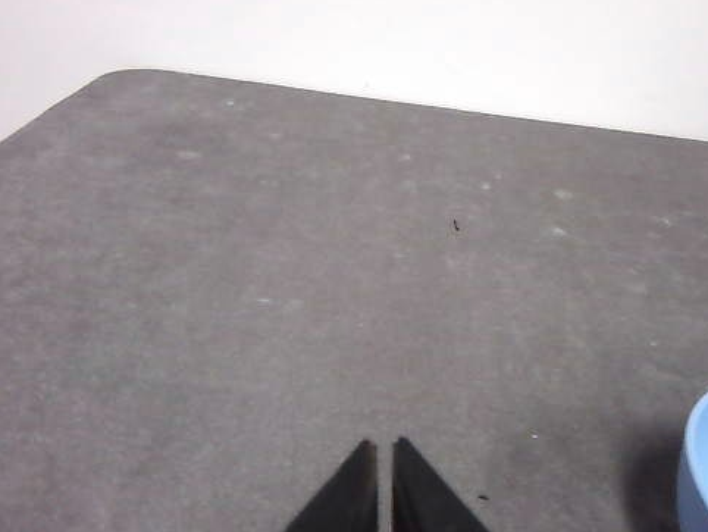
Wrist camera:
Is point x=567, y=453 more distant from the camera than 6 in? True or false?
True.

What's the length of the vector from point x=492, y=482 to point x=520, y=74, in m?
Approx. 0.514 m.

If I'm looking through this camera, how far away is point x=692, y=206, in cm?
Approx. 54.5 cm.

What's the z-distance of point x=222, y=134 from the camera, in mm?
Approx. 579 mm.

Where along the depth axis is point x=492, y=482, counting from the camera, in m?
Approx. 0.267 m.

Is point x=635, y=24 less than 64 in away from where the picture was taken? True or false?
True.

